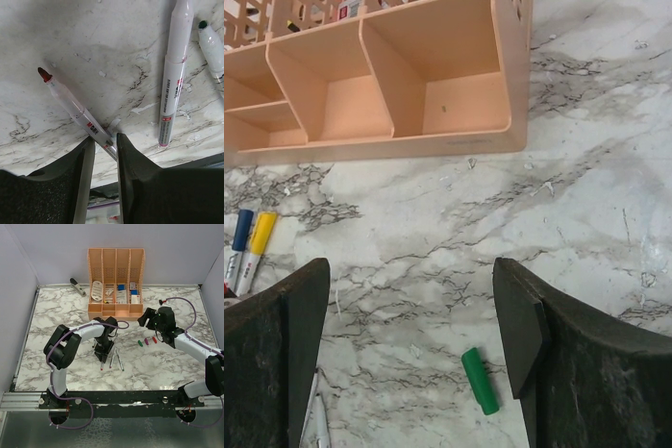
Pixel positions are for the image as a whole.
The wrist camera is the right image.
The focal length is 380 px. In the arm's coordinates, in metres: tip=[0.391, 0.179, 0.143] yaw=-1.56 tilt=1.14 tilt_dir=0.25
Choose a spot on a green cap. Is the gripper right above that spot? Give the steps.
Green cap: at (482, 381)
Spot straight below the gripper: (500, 277)
Offset right in the image ≈ -0.014 m
Offset up in the image ≈ -0.066 m
Image right, in the arm's axes = (cos(yaw), sin(yaw)) = (cos(-1.56), sin(-1.56)) = (0.011, -1.000)
Image up, in the arm's axes = (-sin(yaw), cos(yaw)) = (1.000, 0.011)
Move = offset right · image right + offset up · image up = -0.014 · (0.011, -1.000) + (-0.066) · (1.000, 0.011) = (-0.066, 0.013) m
New position = tip + move = (0.391, 0.179) + (-0.066, 0.013) = (0.325, 0.192) m
Length of the move = √((-0.066)² + 0.013²) = 0.067 m
Lined up (within 0.02 m)? 0.067 ≥ 0.02, so no
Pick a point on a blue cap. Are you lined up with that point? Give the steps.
Blue cap: at (241, 229)
Spot straight below the gripper: (500, 277)
Offset right in the image ≈ -0.250 m
Offset up in the image ≈ 0.054 m
Image right, in the arm's axes = (cos(yaw), sin(yaw)) = (cos(-1.56), sin(-1.56)) = (0.011, -1.000)
Image up, in the arm's axes = (-sin(yaw), cos(yaw)) = (1.000, 0.011)
Move = offset right · image right + offset up · image up = -0.250 · (0.011, -1.000) + 0.054 · (1.000, 0.011) = (0.051, 0.251) m
New position = tip + move = (0.391, 0.179) + (0.051, 0.251) = (0.442, 0.430) m
Length of the move = √(0.051² + 0.251²) = 0.256 m
Lined up (within 0.02 m)? 0.256 ≥ 0.02, so no
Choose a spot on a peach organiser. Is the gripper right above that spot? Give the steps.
Peach organiser: at (407, 146)
Spot straight below the gripper: (500, 277)
Offset right in the image ≈ -0.054 m
Offset up in the image ≈ 0.095 m
Image right, in the arm's axes = (cos(yaw), sin(yaw)) = (cos(-1.56), sin(-1.56)) = (0.011, -1.000)
Image up, in the arm's axes = (-sin(yaw), cos(yaw)) = (1.000, 0.011)
Move = offset right · image right + offset up · image up = -0.054 · (0.011, -1.000) + 0.095 · (1.000, 0.011) = (0.094, 0.055) m
New position = tip + move = (0.391, 0.179) + (0.094, 0.055) = (0.485, 0.234) m
Length of the move = √(0.094² + 0.055²) = 0.109 m
Lined up (within 0.02 m)? 0.109 ≥ 0.02, so no
